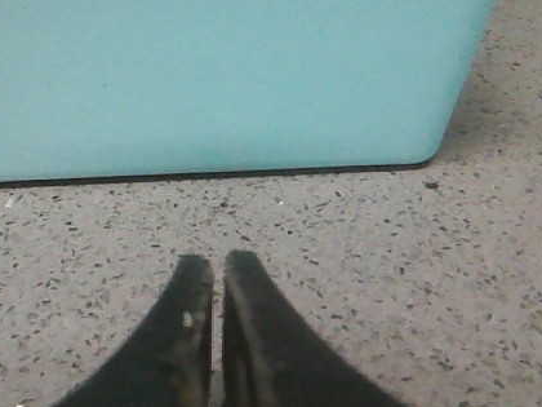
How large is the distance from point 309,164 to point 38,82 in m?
0.093

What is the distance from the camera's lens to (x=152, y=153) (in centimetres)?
20.4

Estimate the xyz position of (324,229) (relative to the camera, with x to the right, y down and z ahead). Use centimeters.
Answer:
(1.7, 0.8, 20.4)

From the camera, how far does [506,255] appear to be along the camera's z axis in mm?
202

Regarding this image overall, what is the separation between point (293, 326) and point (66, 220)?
0.131 metres

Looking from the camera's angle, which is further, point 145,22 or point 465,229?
point 465,229

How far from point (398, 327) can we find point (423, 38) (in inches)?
3.24

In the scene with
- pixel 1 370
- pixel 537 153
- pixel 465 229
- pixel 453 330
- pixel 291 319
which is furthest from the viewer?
pixel 537 153

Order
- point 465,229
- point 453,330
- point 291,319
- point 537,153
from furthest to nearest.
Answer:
1. point 537,153
2. point 465,229
3. point 453,330
4. point 291,319

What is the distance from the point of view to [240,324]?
87mm

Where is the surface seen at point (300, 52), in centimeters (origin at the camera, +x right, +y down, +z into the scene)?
(0.9, -4.4, 18.4)

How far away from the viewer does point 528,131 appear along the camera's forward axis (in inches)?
10.02

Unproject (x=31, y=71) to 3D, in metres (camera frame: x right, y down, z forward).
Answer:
(-0.068, -0.037, 0.175)

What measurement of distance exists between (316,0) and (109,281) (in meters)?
0.098

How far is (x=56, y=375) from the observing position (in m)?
0.158

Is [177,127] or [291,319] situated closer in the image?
[291,319]

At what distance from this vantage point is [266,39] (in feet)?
0.589

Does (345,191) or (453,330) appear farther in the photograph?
(345,191)

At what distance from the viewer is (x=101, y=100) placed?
0.608ft

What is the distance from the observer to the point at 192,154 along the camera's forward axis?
20.7cm

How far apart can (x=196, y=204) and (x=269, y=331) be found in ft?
0.415

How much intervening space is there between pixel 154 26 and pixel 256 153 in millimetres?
58

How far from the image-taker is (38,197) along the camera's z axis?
206 millimetres
